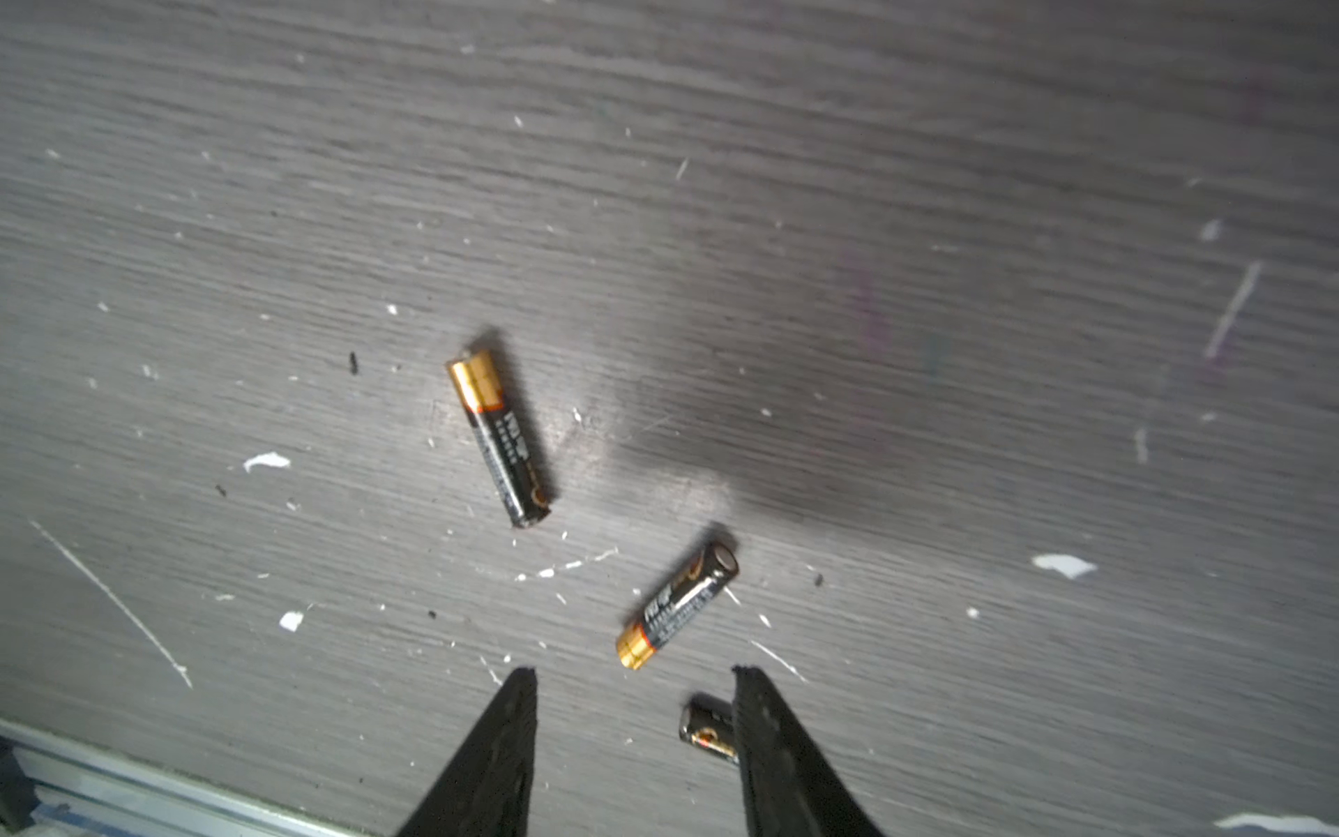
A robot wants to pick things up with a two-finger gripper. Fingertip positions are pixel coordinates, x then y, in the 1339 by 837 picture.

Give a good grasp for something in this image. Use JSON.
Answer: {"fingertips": [[457, 450], [566, 421]]}

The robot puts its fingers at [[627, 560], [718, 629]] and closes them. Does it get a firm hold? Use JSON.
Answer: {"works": true}

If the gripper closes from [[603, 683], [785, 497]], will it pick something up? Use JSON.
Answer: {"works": true}

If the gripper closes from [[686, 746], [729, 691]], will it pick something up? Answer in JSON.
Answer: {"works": true}

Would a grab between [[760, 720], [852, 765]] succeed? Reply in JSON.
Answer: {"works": false, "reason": "misses"}

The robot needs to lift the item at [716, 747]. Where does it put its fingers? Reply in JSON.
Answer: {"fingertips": [[650, 696], [762, 744]]}

